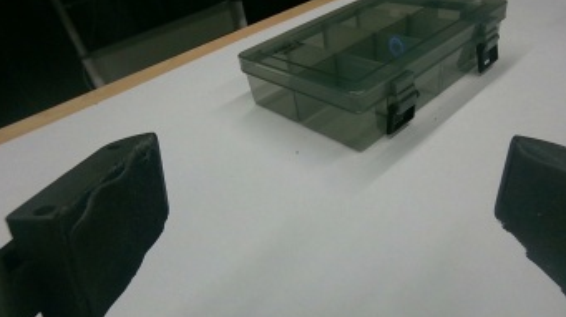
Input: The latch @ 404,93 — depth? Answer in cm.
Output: Somewhere near 24.0 cm.
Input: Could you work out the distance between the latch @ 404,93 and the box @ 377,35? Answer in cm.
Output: About 8.9 cm, straight-line.
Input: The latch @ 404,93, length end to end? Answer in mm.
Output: Approximately 39 mm.
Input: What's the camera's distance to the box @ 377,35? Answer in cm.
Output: About 30.4 cm from the camera.
